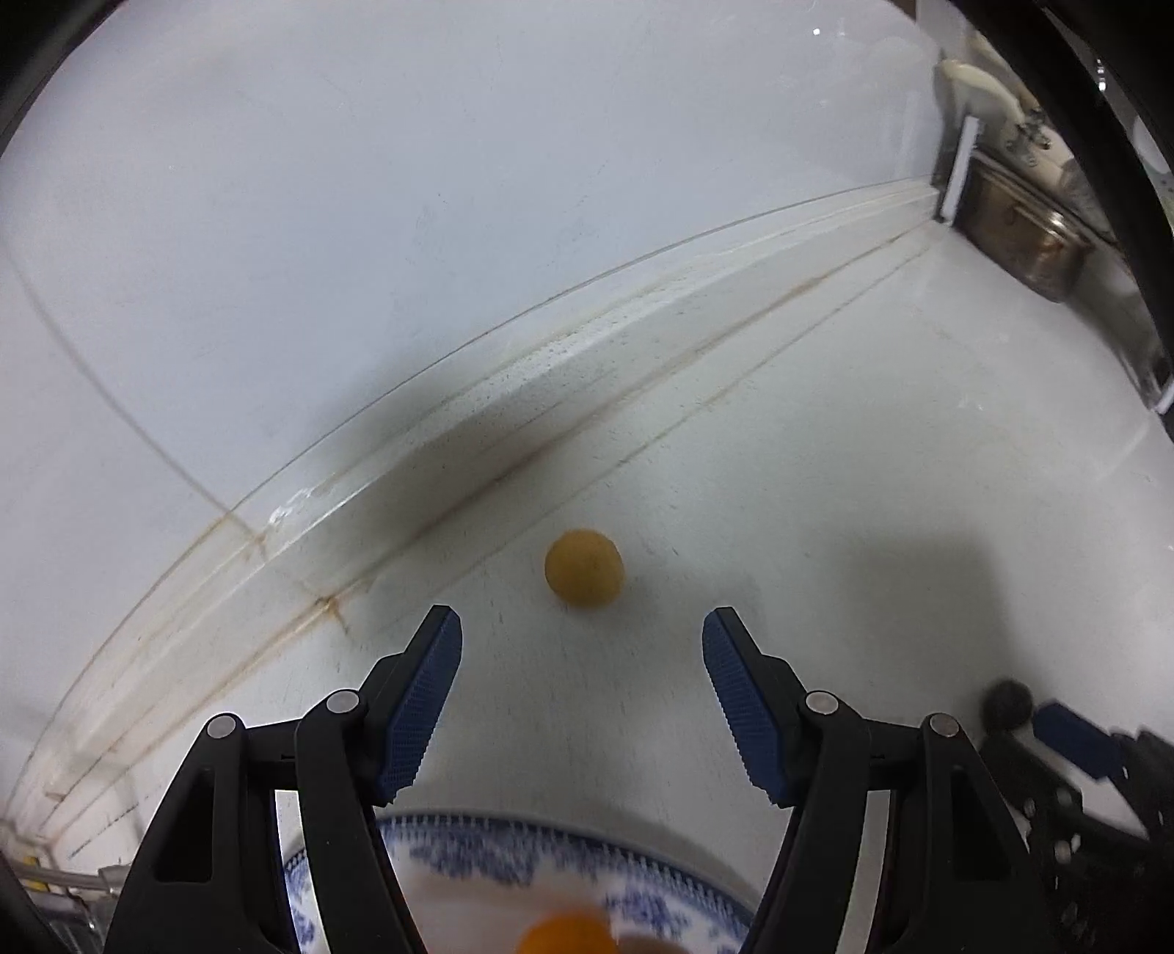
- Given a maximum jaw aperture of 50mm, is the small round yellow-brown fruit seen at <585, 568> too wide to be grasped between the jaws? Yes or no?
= No.
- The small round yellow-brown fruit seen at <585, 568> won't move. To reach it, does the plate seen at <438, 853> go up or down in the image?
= up
